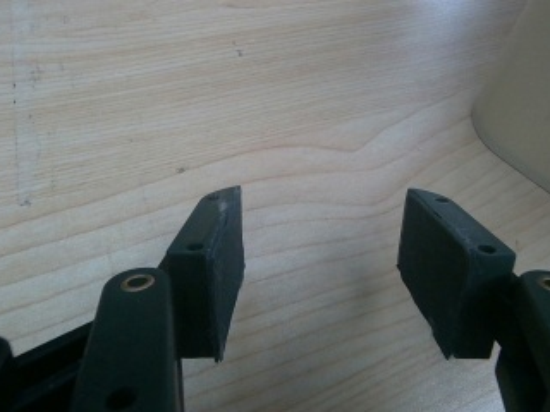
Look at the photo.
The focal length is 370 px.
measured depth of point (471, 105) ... 0.16 m
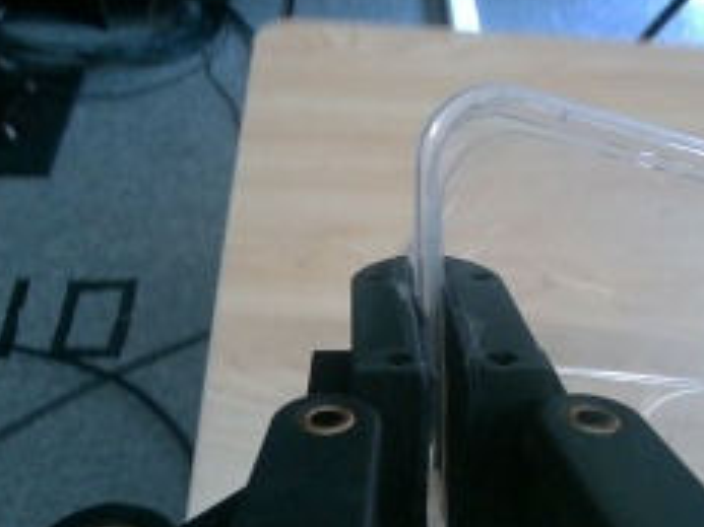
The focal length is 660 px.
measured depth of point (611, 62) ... 0.41 m
